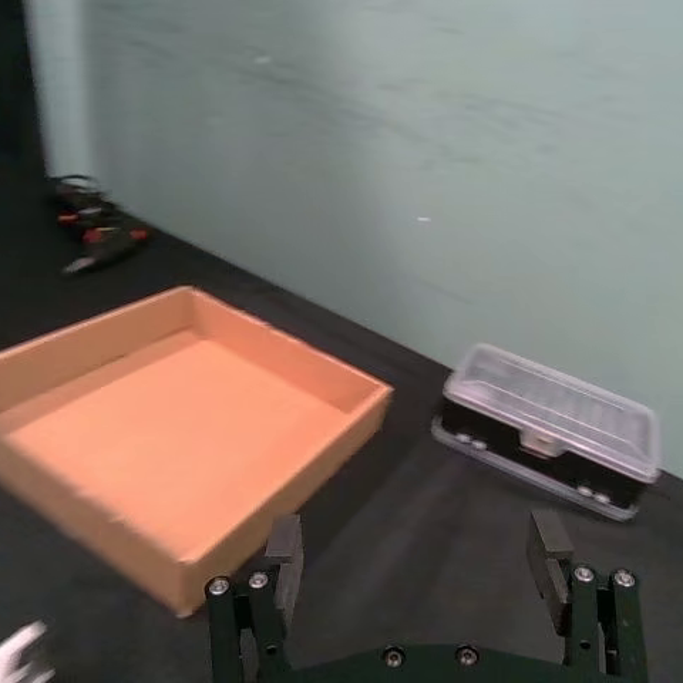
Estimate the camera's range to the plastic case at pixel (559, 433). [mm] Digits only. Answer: 399
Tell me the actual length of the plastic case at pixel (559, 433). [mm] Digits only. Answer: 157
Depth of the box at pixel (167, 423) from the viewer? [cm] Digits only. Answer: 38.3
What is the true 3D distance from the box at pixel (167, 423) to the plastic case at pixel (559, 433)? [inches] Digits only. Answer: 10.8
